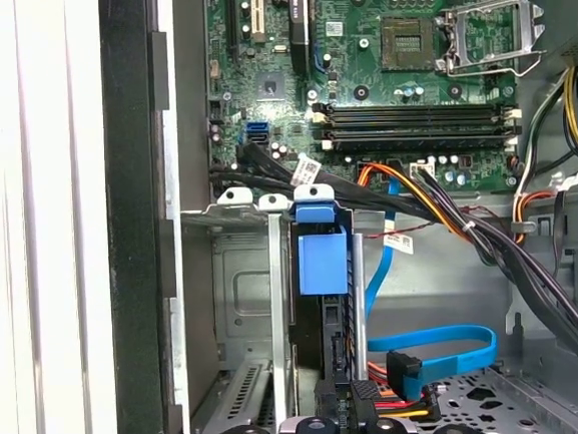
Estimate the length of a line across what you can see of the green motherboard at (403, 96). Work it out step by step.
Actual span ≈ 24.6 cm
Opposite edges: (209, 96), (515, 96)
Span in the image = 515 - 209 = 306 px
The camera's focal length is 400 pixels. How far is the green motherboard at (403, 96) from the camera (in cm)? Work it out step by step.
Distance = focal length × actual span / span in the image = 400 × 24.6 / 306 = 32.2 cm
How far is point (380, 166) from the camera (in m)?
0.284
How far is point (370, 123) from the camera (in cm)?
31.1
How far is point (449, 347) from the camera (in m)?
0.342
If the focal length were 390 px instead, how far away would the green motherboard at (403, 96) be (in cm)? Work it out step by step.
Distance = focal length × actual span / span in the image = 390 × 24.6 / 306 = 31.4 cm
